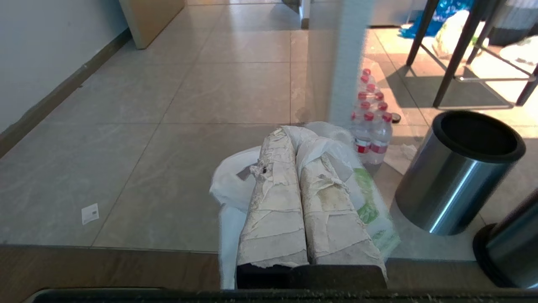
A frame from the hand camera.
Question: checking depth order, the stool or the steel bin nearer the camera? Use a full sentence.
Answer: The stool and the steel bin differ in depth, and the closer of them is the steel bin.

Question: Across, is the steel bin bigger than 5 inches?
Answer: yes

